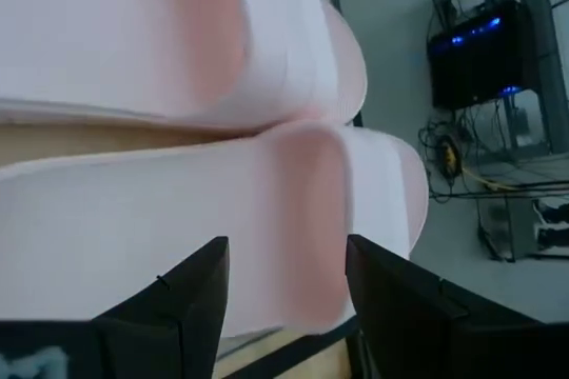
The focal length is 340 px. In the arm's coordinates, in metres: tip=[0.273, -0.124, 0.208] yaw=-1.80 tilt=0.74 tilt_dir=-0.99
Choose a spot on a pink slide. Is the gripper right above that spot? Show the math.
Pink slide: pixel (18, 243)
Where the gripper would land: (231, 247)
Offset right in the picture ≈ -0.074 m
Offset up in the picture ≈ 0.001 m
Picture right, in the arm's axes = (cos(yaw), sin(yaw)) = (cos(-1.80), sin(-1.80)) = (-0.227, -0.974)
Picture up, in the arm's axes = (-sin(yaw), cos(yaw)) = (0.974, -0.227)
Move = offset right × picture right + offset up × picture up = -0.074 × (-0.227, -0.974) + 0.001 × (0.974, -0.227) = (0.018, 0.072) m
Goal = tip + move = (0.273, -0.124) + (0.018, 0.072) = (0.291, -0.052) m
Distance to move = √(0.018² + 0.072²) = 0.074 m
Lined up (within 0.02 m)? 0.074 ≥ 0.02, so no
